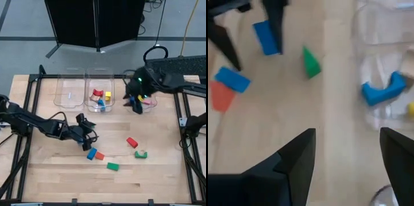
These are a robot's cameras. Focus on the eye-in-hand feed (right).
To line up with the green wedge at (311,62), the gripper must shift left.
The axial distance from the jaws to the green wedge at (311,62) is 24 cm.
